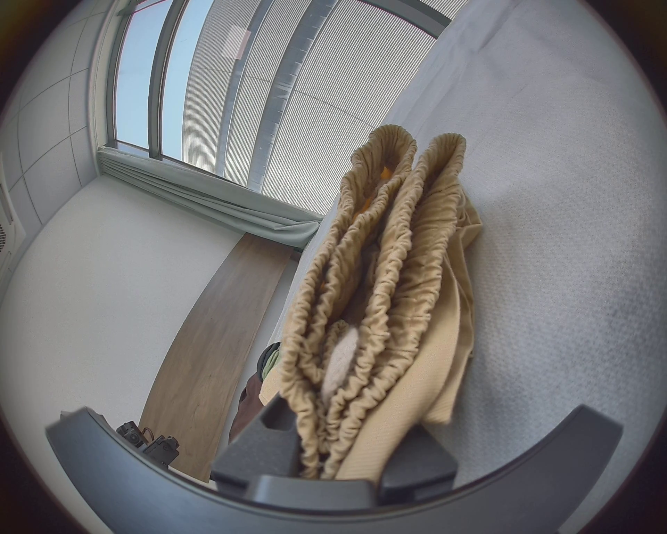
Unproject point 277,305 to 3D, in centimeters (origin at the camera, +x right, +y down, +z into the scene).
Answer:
(-33.0, 22.4, 104.6)

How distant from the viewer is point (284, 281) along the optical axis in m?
1.162

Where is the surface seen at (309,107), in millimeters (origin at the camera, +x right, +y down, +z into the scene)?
(-125, -857, 766)

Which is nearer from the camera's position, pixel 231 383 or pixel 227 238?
pixel 231 383

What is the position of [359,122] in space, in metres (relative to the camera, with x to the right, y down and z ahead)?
(0.145, -0.773, 0.791)

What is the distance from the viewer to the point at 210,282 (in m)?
0.953

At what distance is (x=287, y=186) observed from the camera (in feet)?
3.646

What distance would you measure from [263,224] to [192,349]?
85.4 centimetres

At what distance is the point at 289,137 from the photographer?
88.4cm

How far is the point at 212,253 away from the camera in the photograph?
1.097m

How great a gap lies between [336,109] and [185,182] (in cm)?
110.4

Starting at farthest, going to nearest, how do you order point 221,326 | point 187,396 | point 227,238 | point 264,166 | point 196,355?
point 227,238 > point 264,166 > point 221,326 > point 196,355 > point 187,396

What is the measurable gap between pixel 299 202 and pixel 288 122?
0.510 m

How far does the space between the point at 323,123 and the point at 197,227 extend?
1.140 metres

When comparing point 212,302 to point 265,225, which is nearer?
point 212,302

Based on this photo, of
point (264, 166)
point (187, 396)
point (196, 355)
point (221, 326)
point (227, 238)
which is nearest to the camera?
point (187, 396)

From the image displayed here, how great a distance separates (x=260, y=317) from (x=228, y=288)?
265mm

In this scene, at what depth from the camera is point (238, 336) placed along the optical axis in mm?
849

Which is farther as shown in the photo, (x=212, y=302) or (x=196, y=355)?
(x=212, y=302)

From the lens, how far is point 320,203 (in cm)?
117.6

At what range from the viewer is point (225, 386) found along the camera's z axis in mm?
679

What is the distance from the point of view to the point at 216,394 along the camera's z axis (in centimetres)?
63.8

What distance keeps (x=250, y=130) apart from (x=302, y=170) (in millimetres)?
417
